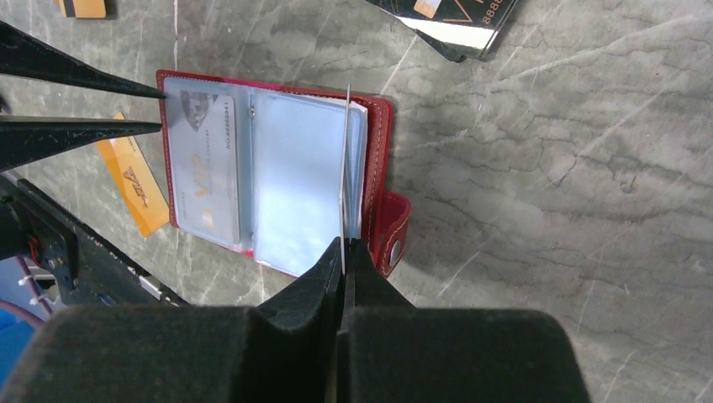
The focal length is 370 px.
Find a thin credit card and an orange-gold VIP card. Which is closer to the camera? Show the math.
Thin credit card: pixel (199, 104), depth ~ 20.1 cm
Orange-gold VIP card: pixel (119, 151), depth ~ 27.3 cm
Depths: 20.1 < 27.3
Closer: thin credit card
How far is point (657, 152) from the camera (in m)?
0.114
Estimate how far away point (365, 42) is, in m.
0.153
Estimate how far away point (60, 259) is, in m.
0.362
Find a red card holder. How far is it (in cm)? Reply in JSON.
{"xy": [387, 206], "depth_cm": 16.8}
